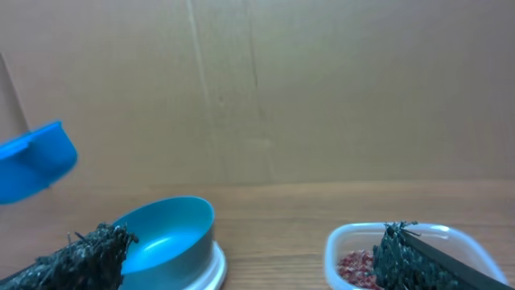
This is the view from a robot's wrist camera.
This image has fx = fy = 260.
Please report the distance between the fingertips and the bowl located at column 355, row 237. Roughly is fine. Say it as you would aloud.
twenty-nine centimetres
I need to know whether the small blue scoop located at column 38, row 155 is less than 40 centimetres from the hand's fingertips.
yes
